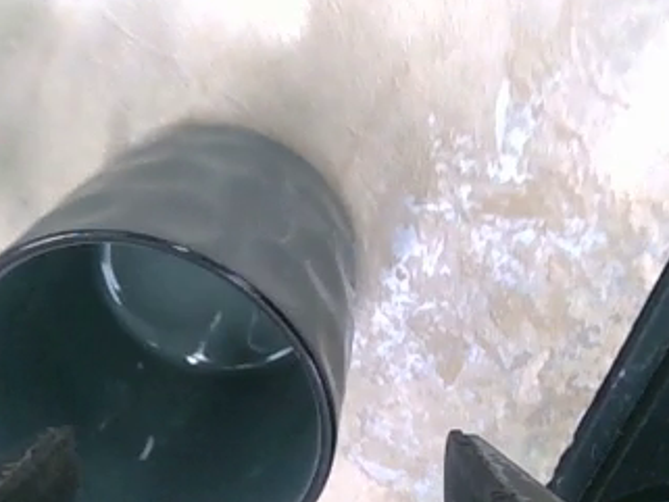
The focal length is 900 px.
Q: Determine whether pixel (559, 440) is located at a distance greater than 5 inches from the camera.
A: yes
Q: What's the distance between pixel (553, 328) and pixel (559, 440)?
A: A straight line from pixel (553, 328) to pixel (559, 440) would be 1.6 inches long.
Q: How far is pixel (559, 151) from me, looking through this camera?
A: Pixel (559, 151) lies at roughly 9.7 inches from the camera.
Q: the camera and pixel (397, 457) less than 20 inches apart?
A: yes
Q: What depth does the camera see pixel (319, 98) at?
A: Pixel (319, 98) sits 9.8 inches from the camera.
Q: Estimate, in the real 3D scene, the distance from pixel (634, 123) to pixel (397, 457).
A: From pixel (634, 123) to pixel (397, 457) it is 5.2 inches.
